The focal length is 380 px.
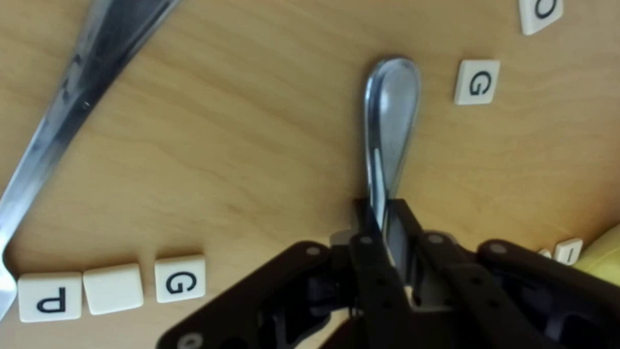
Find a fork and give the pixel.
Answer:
(46, 145)

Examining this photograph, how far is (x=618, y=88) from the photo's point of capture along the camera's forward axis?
203 millimetres

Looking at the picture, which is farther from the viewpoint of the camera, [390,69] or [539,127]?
[539,127]

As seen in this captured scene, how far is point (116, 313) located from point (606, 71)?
261 millimetres

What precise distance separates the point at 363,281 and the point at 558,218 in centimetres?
19.0

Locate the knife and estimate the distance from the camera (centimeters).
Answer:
(393, 109), 15.2 centimeters

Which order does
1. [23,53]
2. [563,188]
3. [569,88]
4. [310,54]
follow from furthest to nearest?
[563,188], [569,88], [310,54], [23,53]

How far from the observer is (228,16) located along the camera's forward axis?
124 mm

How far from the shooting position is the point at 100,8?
0.363 ft

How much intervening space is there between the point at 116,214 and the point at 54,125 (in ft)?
0.121

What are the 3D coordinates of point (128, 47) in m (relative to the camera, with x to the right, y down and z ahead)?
(-0.056, -0.039, 0.117)

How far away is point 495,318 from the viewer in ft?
0.296

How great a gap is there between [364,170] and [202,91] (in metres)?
0.076

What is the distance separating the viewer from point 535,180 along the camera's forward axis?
8.25 inches

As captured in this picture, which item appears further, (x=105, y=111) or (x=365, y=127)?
(x=365, y=127)

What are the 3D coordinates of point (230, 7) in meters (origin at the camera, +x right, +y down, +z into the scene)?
(-0.026, -0.054, 0.124)

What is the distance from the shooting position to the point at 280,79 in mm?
138

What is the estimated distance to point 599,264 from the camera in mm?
241

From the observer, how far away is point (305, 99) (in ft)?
0.475
